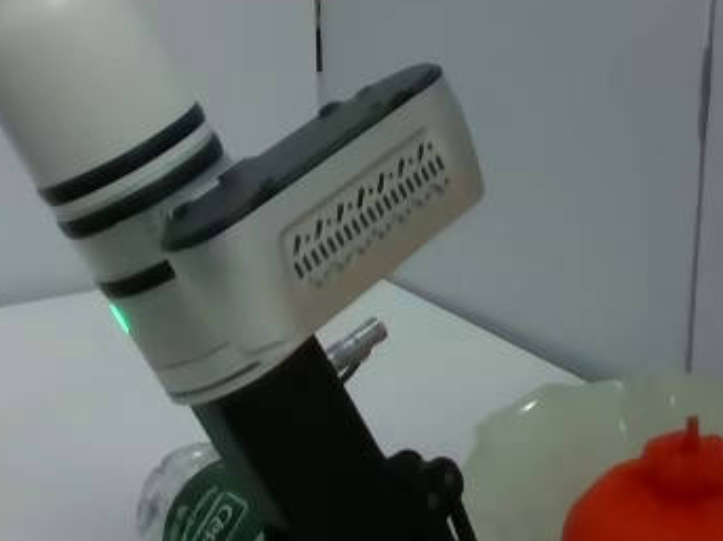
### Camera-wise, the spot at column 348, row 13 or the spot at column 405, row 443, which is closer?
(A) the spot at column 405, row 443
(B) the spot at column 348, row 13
A

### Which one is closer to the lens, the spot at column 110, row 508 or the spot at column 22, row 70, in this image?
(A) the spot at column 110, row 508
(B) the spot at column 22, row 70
B

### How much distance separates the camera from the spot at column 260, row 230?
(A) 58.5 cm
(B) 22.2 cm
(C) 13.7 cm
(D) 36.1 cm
D

